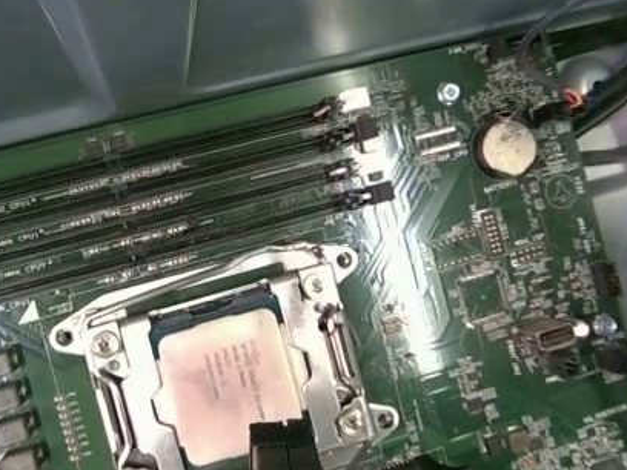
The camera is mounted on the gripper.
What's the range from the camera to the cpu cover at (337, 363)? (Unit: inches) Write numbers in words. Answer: eight inches
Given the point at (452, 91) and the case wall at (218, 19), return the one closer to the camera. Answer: the case wall at (218, 19)
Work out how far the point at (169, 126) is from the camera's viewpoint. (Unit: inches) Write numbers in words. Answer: eight inches
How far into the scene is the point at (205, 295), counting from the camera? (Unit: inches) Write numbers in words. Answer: eight inches
